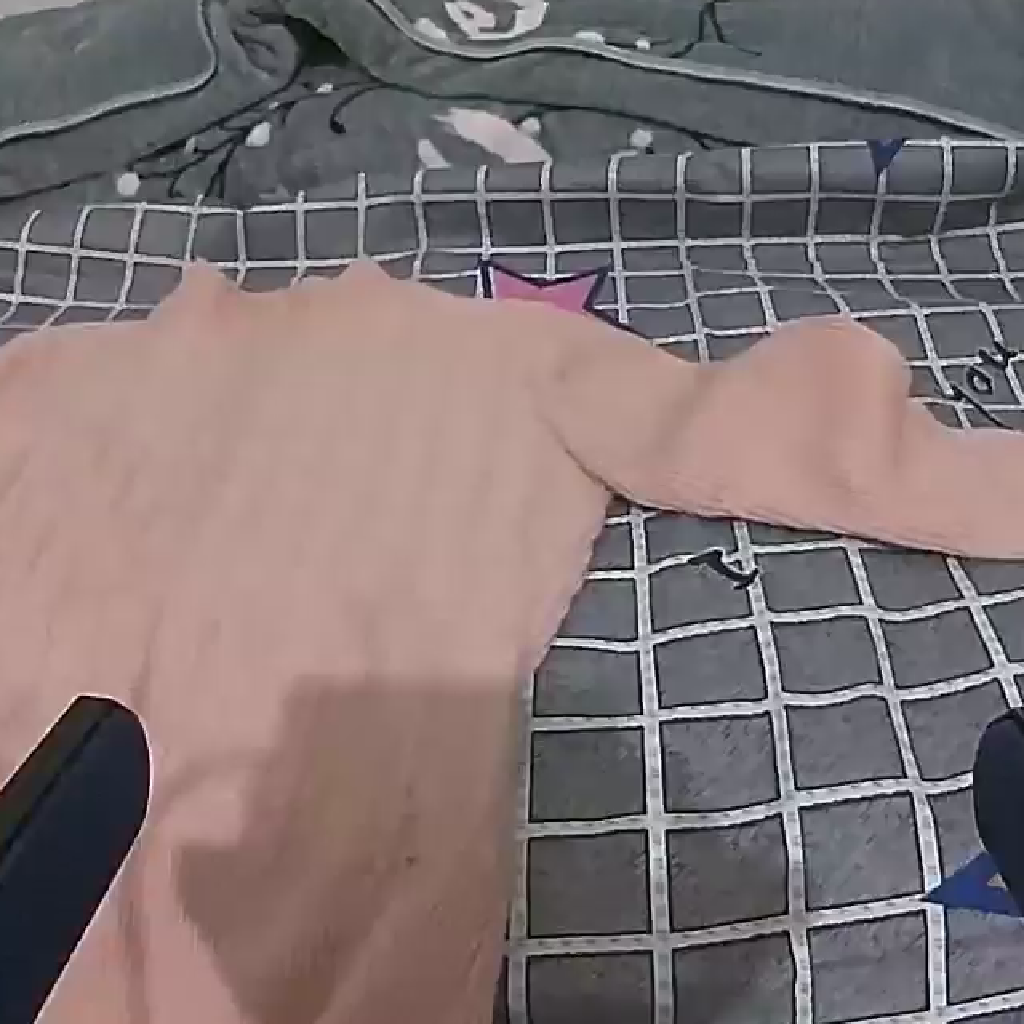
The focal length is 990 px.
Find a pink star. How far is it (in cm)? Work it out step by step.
Position in the image: (575, 296)
Edges: (484, 283), (599, 291)
Apparent size = sqrt((599 - 484)**2 + (291 - 283)**2) = 115 px
Real size ~ 7.0 cm
Distance from the camera = focal length * real size / apparent size = 990 * 7.0 / 115 = 60.3 cm
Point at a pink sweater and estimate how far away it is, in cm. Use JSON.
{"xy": [308, 527], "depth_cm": 40.4}
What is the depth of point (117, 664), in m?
0.337
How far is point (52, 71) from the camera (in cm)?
68.6
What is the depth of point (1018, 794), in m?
0.093
